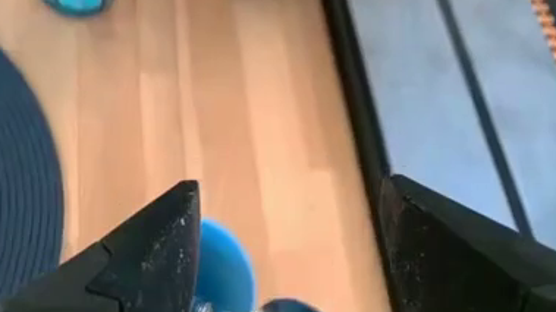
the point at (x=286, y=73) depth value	17 inches
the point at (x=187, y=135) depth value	15 inches
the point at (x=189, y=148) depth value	15 inches
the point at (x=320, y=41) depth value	18 inches
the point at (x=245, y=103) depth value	16 inches
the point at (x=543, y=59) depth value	82 inches
